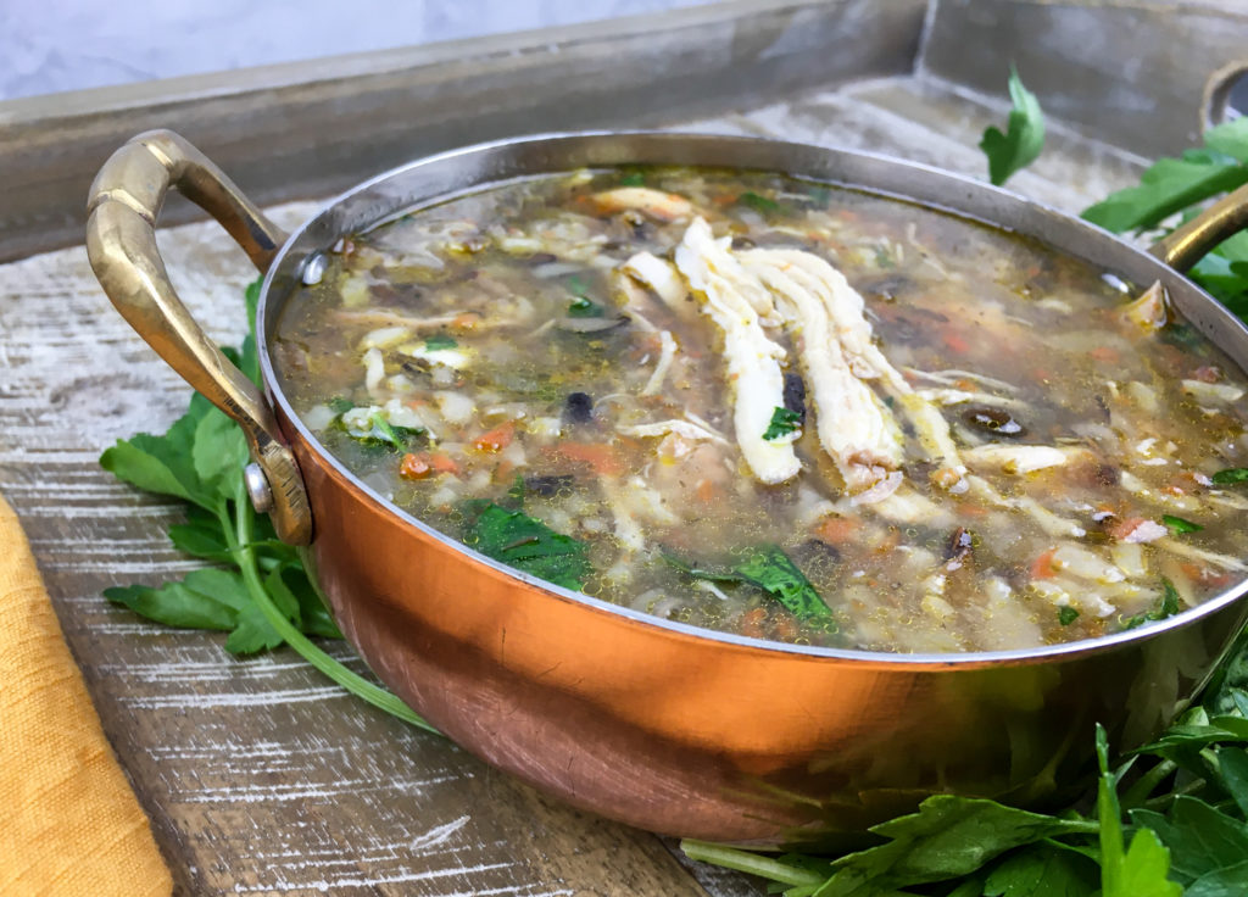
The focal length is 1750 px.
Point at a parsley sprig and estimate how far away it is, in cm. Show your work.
Location: (230, 544)
Edges: (167, 432), (422, 728)
Apparent size = √((422 - 167)² + (728 - 432)²) = 391 px
Real size ≈ 9.9 cm
Depth = focal length × real size / apparent size = 1750 × 9.9 / 391 = 44.3 cm
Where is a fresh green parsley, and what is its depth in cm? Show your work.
Location: (770, 581)
Edges: (664, 556), (831, 611)
Apparent size = √((831 - 664)² + (611 - 556)²) = 176 px
Real size ≈ 3.6 cm
Depth = focal length × real size / apparent size = 1750 × 3.6 / 176 = 35.8 cm
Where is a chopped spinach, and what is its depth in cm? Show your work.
Location: (525, 544)
Edges: (464, 514), (588, 574)
Apparent size = √((588 - 464)² + (574 - 514)²) = 138 px
Real size ≈ 2.8 cm
Depth = focal length × real size / apparent size = 1750 × 2.8 / 138 = 35.5 cm
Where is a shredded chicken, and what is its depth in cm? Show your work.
Location: (741, 349)
Edges: (698, 218), (784, 480)
Apparent size = √((784 - 698)² + (480 - 218)²) = 276 px
Real size ≈ 6.8 cm
Depth = focal length × real size / apparent size = 1750 × 6.8 / 276 = 43.1 cm
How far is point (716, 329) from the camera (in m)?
0.441
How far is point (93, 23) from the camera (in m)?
0.584
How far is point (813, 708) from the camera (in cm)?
32.3
